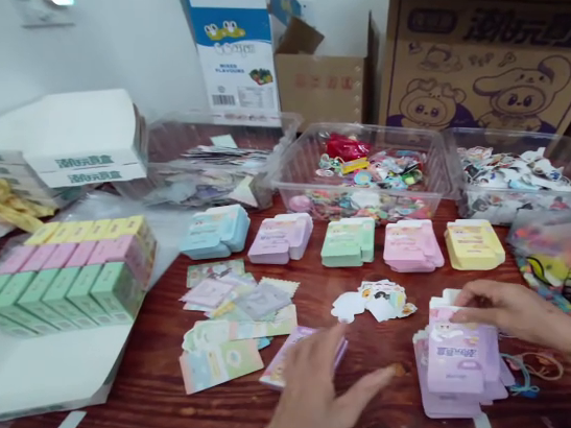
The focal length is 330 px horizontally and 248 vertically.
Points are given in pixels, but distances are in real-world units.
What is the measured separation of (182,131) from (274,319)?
77.6 centimetres

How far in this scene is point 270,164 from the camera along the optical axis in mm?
702

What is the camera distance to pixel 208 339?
451 millimetres

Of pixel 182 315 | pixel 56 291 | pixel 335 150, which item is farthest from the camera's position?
pixel 335 150

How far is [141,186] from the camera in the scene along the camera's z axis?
792 mm

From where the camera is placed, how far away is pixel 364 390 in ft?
0.781

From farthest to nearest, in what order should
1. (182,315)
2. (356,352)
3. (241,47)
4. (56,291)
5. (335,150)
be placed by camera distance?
(241,47) → (335,150) → (182,315) → (56,291) → (356,352)

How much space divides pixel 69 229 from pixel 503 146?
41.61 inches

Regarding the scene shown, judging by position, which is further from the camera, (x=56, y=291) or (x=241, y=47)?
(x=241, y=47)

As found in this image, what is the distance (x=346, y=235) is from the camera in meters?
0.577

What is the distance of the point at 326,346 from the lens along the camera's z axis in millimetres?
272

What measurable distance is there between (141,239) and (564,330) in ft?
1.924

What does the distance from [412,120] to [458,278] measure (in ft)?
2.385

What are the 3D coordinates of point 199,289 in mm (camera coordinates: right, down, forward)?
(-131, 162, 548)

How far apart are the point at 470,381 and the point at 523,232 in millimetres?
419

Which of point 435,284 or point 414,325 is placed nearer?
point 414,325

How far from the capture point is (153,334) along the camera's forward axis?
487 millimetres

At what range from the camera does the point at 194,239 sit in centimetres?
61.4

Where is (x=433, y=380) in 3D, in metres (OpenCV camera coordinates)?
(0.155, 0.239, 0.298)

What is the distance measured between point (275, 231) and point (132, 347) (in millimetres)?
307

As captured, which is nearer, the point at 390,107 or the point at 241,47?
the point at 390,107

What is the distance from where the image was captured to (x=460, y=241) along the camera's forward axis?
532 millimetres

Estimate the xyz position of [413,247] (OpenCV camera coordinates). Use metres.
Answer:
(0.214, 0.073, 0.516)
